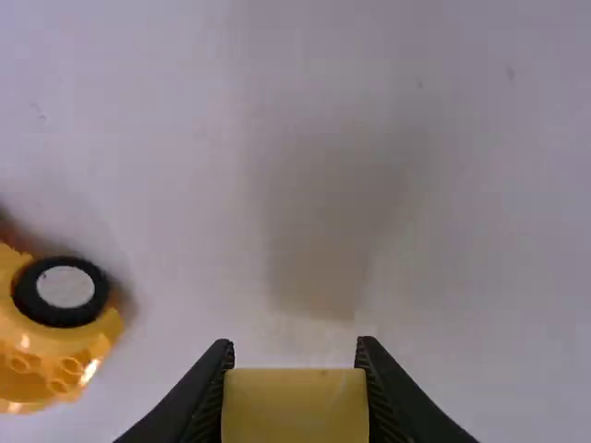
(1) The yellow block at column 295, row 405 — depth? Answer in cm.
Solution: About 8 cm
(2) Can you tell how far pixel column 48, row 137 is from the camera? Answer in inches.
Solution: About 4 in
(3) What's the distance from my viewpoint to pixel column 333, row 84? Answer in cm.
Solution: About 9 cm
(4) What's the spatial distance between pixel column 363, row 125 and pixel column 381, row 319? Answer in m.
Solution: About 0.07 m
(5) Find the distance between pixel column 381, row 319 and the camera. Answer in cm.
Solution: About 12 cm
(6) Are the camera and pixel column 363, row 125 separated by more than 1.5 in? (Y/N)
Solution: Y
